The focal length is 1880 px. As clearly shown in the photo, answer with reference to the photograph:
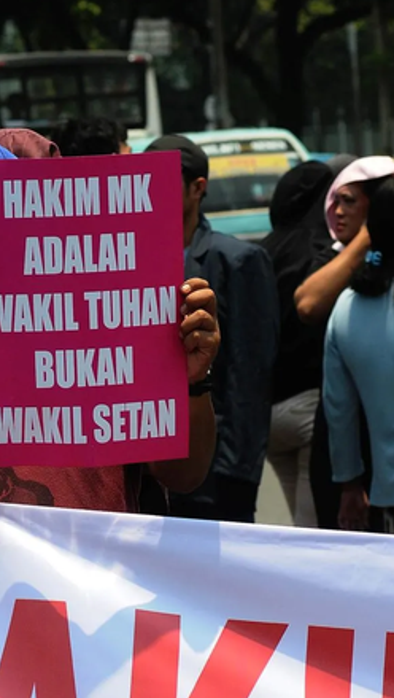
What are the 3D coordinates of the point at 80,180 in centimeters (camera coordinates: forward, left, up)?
(275, 17, 25)

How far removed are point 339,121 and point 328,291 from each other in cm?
6947

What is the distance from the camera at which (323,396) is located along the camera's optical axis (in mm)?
5040

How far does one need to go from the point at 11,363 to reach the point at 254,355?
2.25 metres

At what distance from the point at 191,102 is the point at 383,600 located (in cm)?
4928

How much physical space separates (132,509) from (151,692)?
0.32 m

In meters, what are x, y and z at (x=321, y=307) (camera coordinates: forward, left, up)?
(5.36, -0.36, 0.12)

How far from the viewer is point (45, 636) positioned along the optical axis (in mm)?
2975

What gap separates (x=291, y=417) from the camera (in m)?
5.75

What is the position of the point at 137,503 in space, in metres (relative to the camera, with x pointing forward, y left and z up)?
(3.14, 0.10, -0.26)

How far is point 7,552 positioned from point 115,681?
10.4 inches

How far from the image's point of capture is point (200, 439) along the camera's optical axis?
9.56 ft

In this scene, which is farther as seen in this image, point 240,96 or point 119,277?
point 240,96

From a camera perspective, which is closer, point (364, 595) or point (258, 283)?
point (364, 595)

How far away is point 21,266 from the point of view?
109 inches

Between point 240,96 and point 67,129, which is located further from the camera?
point 240,96

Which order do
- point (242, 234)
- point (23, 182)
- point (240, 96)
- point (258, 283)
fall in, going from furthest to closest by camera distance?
point (240, 96)
point (242, 234)
point (258, 283)
point (23, 182)

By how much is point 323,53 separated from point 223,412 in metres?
67.5

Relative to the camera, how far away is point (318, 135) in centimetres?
6650

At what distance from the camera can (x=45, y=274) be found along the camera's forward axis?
109 inches

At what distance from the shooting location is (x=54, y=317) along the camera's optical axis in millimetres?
2778

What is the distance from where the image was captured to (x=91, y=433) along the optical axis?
2778 mm

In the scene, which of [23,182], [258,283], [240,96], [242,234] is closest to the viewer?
[23,182]
